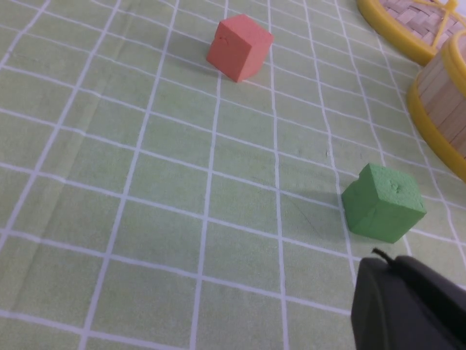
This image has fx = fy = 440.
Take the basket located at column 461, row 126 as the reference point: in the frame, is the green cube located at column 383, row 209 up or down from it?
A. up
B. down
B. down
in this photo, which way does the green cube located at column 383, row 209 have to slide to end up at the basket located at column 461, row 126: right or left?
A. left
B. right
B. right
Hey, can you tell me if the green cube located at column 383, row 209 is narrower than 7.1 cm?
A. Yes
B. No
A. Yes
